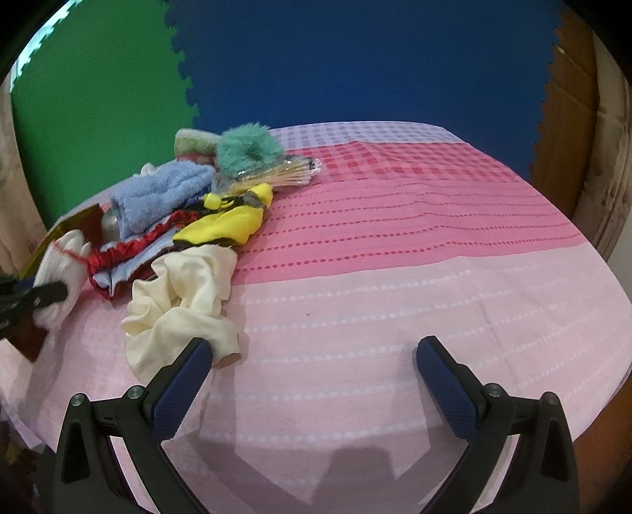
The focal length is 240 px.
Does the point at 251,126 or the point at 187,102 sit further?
the point at 187,102

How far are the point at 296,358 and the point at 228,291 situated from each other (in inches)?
2.50

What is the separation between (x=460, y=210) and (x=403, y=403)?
0.18 meters

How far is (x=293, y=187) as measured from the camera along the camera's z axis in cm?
26.1

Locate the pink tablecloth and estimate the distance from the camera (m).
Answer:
(415, 257), 0.163 m

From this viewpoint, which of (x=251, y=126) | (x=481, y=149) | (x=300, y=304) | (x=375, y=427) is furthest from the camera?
(x=481, y=149)

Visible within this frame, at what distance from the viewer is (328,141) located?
1.266 ft

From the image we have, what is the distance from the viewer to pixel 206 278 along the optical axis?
0.14 metres

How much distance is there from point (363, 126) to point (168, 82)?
46.9 cm

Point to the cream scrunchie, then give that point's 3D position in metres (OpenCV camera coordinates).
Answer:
[186, 301], at (-0.078, 0.020, 0.134)

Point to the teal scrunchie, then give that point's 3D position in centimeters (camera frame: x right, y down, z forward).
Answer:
(249,148), at (-7.6, -14.2, 25.8)

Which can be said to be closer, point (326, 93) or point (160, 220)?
point (160, 220)

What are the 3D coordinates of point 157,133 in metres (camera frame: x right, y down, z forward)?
(-0.393, -0.341, 0.451)

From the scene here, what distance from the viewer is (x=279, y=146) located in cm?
27.6

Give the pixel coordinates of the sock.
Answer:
(59, 261)

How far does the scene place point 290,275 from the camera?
0.553ft

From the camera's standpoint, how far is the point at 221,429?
9.7 cm

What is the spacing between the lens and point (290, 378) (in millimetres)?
116

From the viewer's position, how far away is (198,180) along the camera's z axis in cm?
23.0

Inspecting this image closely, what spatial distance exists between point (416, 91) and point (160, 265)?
61.3 centimetres

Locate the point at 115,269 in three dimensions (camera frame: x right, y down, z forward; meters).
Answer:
(-0.174, 0.001, 0.162)
